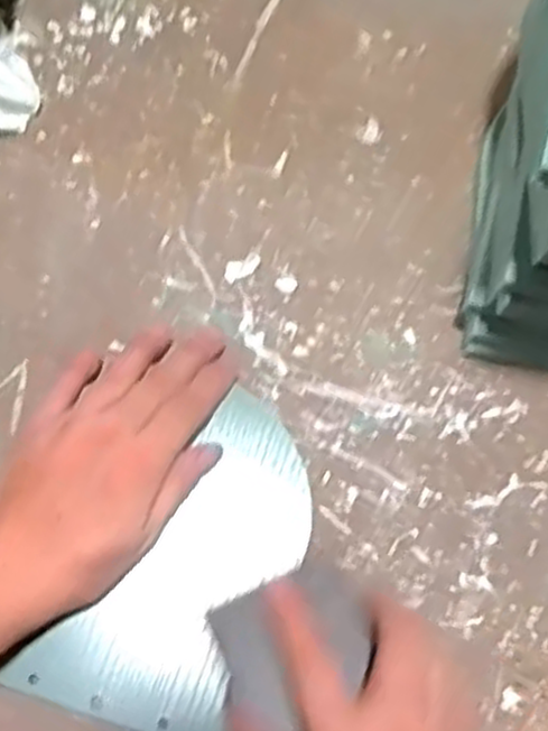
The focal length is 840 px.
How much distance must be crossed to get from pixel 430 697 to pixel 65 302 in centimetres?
26.4

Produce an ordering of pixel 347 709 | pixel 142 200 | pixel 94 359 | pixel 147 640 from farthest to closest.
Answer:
pixel 142 200 → pixel 94 359 → pixel 147 640 → pixel 347 709

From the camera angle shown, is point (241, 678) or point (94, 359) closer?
point (241, 678)

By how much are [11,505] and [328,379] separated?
0.570 ft

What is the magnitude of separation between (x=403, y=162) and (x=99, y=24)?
18.9 cm

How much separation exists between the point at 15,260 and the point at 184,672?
0.232m

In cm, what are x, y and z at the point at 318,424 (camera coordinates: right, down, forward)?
(2.2, 3.1, 43.3)

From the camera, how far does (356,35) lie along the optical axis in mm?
504

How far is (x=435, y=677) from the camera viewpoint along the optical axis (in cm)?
34.3

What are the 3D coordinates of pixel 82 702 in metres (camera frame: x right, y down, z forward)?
(-0.090, 0.158, 0.373)

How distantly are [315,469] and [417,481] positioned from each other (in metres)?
0.051

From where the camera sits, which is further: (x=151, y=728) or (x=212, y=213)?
(x=212, y=213)

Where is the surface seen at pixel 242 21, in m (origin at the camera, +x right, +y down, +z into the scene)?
(-0.020, -0.191, 0.501)

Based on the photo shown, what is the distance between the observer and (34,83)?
0.473 m

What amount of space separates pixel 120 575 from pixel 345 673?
0.111m

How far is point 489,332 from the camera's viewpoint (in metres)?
0.429

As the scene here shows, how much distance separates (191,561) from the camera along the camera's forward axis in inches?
15.49

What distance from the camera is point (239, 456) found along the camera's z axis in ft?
1.339

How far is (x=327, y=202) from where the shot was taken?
473 millimetres

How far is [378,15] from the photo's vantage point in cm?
50.9

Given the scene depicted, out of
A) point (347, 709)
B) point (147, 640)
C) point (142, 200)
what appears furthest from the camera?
point (142, 200)

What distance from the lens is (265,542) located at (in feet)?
1.304

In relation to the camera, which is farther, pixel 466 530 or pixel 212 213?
pixel 212 213
